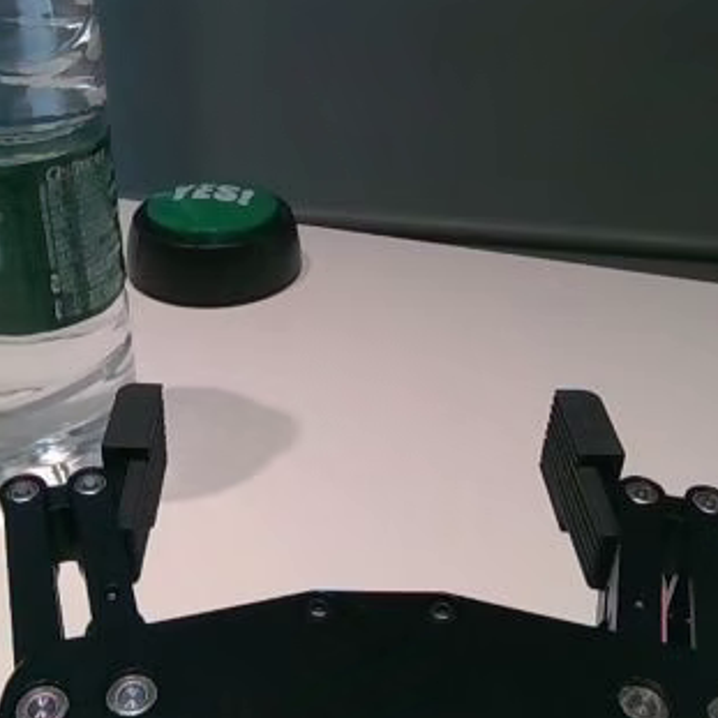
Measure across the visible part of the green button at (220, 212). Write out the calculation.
Physical size ≈ 6.2 cm
Edges: (146, 212), (275, 212)
Apparent size = 275 − 146 = 129 px
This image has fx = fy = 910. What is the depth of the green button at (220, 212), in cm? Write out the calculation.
Distance = focal length × physical size ÷ apparent size = 910 × 6.2 ÷ 129 = 43.7 cm
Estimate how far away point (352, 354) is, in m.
0.391
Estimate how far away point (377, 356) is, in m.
0.389
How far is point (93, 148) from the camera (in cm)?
26.3
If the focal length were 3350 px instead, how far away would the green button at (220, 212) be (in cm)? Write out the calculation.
Distance = focal length × physical size ÷ apparent size = 3350 × 6.2 ÷ 129 = 161.0 cm
